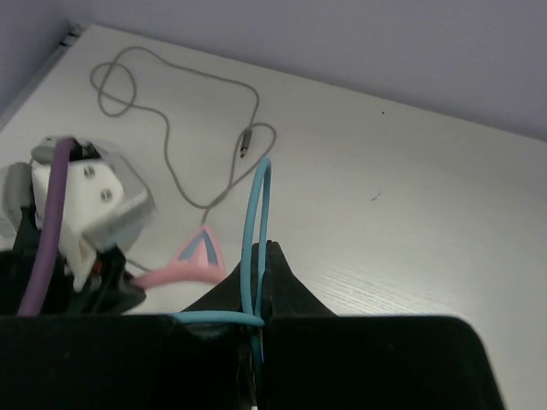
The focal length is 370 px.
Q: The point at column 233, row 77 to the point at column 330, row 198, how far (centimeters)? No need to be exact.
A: approx. 29 centimeters
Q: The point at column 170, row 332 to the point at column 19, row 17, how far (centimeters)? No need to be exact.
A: approx. 87 centimeters
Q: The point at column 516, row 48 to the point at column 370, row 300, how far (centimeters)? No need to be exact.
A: approx. 38 centimeters
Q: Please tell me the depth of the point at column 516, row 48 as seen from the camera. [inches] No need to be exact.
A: approx. 18 inches
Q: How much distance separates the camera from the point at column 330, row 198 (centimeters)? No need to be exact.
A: approx. 55 centimeters
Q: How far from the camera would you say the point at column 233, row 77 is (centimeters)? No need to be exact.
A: approx. 66 centimeters
